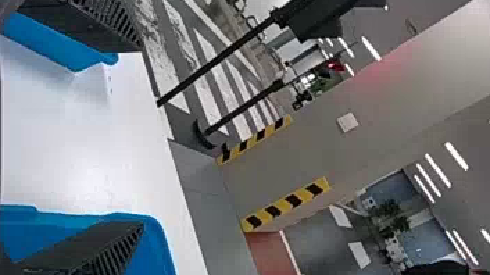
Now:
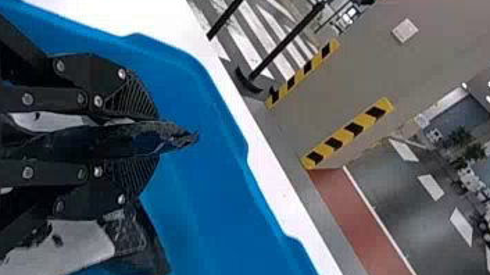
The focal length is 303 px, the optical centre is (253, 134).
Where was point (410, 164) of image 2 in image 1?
[343, 230]
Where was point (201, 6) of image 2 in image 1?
[173, 56]
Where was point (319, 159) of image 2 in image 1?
[258, 224]
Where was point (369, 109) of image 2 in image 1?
[309, 185]
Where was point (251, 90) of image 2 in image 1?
[205, 146]
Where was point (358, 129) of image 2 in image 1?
[297, 202]
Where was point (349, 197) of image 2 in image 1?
[281, 263]
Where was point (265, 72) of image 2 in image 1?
[222, 129]
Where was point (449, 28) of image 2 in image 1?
[382, 129]
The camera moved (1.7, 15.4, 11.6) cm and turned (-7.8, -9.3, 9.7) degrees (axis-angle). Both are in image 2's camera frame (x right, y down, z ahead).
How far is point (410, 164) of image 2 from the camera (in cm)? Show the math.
Same point in image 1: (343, 230)
Lens distortion: small
With the camera's turn undone = (343, 230) rotated by (7.8, 9.3, -9.7) degrees = (408, 170)
Shift in y = 170 − 164 = 6 px, too small to triangulate
Depth by eye ≈ 639.6 cm
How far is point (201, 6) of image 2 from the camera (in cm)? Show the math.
Same point in image 1: (173, 56)
Lens distortion: small
With the camera's turn undone = (173, 56) rotated by (7.8, 9.3, -9.7) degrees = (206, 25)
Shift in y = 25 − 6 = 19 px
Pixels from centre = 25 − 134 = -109 px
Depth = (focal length × move down − pixels from centre × move ahead) / shift = (303 × 15.4 − (-109) × 11.6) / 19 = (4666.2 − (-1264.4)) / 19 = 5930.6 / 19 = 312.1 cm
